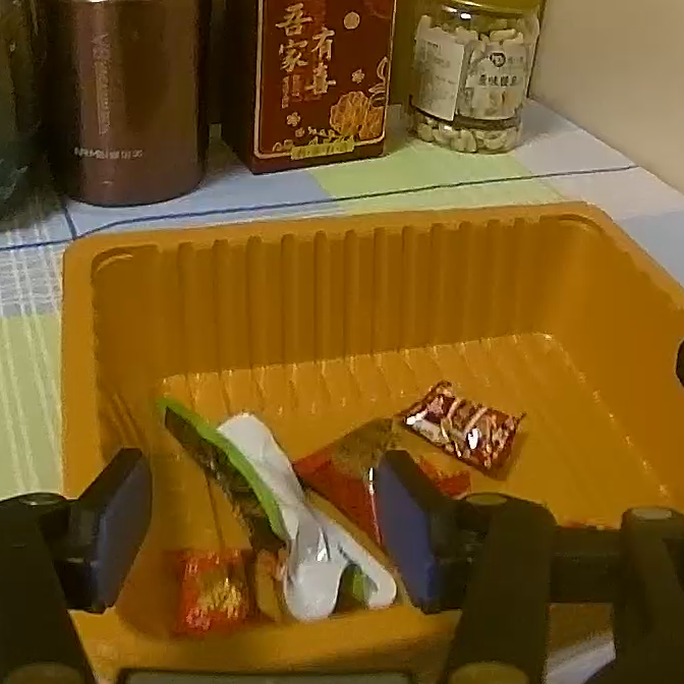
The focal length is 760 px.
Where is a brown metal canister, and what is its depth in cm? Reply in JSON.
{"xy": [129, 45], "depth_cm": 43.3}
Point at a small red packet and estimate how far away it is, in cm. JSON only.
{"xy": [213, 588], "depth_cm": 23.7}
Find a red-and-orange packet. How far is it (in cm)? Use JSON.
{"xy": [351, 468], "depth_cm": 26.8}
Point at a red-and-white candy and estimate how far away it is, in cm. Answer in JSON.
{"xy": [462, 426], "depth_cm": 30.7}
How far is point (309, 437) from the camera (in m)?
0.32
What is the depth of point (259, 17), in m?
0.46
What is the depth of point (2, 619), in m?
0.07
